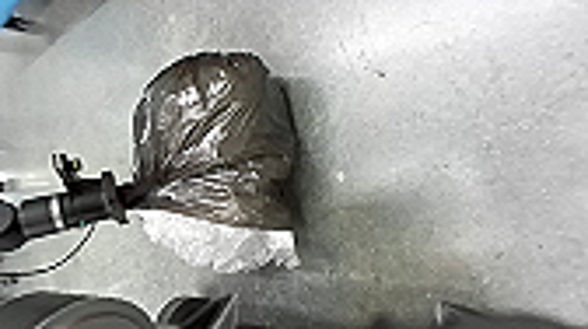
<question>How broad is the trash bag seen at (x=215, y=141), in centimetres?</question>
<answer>about 23.8 centimetres</answer>
